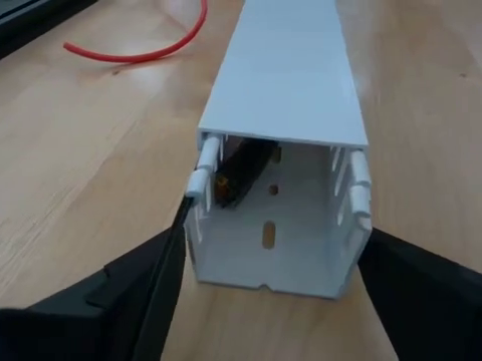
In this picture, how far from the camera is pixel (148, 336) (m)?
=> 0.076 m
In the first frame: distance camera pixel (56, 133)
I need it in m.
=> 0.175 m
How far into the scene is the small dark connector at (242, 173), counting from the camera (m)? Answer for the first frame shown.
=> 0.133 m
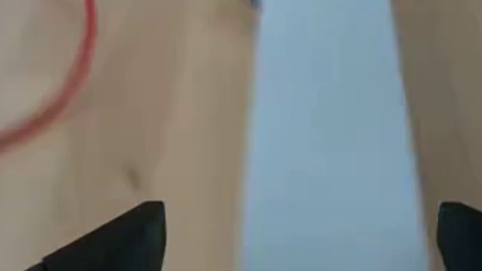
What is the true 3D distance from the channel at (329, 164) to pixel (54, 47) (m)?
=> 0.167 m
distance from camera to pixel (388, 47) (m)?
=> 0.172 m
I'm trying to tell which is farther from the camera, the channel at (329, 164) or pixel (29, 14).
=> pixel (29, 14)
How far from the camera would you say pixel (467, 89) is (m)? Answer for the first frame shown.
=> 0.217 m
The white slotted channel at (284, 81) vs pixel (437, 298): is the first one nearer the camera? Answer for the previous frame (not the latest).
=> nope
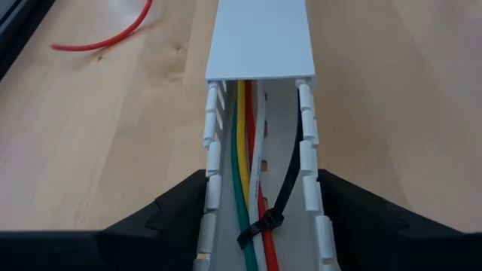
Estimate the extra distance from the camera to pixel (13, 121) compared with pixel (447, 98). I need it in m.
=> 0.037 m
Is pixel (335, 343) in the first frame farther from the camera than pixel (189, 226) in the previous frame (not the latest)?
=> nope
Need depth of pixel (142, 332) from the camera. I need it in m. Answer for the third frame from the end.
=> 0.071 m
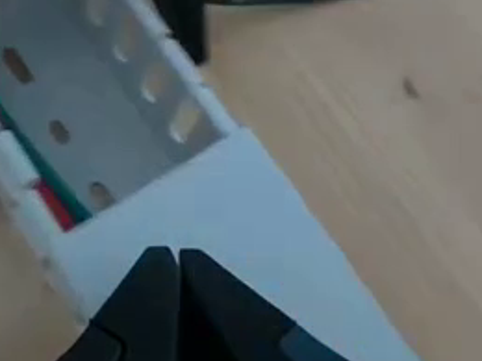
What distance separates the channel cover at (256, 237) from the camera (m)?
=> 0.130 m
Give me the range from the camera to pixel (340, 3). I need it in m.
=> 0.212 m
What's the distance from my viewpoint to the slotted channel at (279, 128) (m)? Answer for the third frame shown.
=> 0.150 m
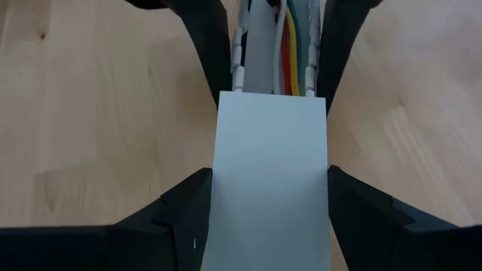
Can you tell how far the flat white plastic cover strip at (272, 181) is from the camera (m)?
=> 0.107 m
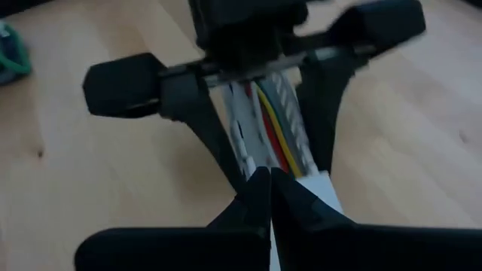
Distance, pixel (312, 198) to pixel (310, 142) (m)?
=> 0.091 m
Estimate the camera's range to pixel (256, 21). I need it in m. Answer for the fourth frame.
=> 0.201 m
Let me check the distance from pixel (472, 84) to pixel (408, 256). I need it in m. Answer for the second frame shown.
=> 0.124 m
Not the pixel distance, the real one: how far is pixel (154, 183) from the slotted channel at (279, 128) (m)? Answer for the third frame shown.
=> 0.083 m
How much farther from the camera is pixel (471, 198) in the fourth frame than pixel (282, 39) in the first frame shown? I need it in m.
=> 0.061 m
